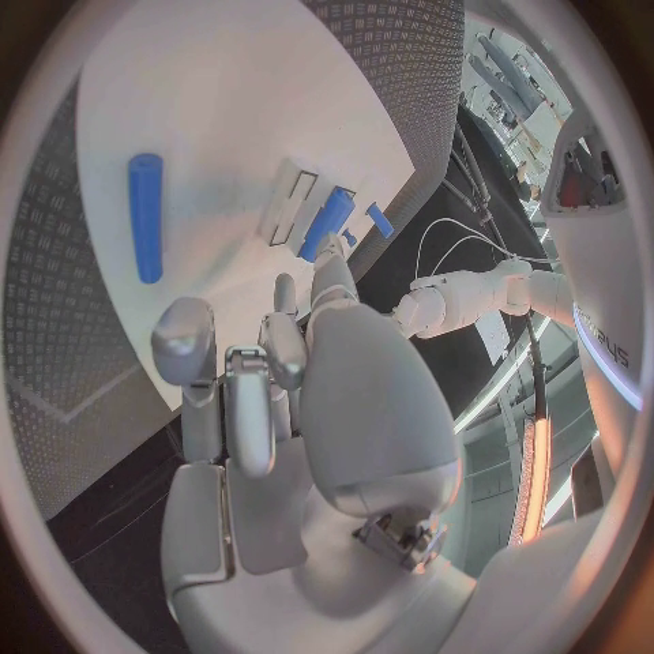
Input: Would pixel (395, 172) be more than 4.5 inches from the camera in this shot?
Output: yes
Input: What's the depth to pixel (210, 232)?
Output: 3.8 inches
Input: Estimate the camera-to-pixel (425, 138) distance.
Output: 7.5 inches
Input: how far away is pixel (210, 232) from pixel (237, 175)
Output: 1.3 inches
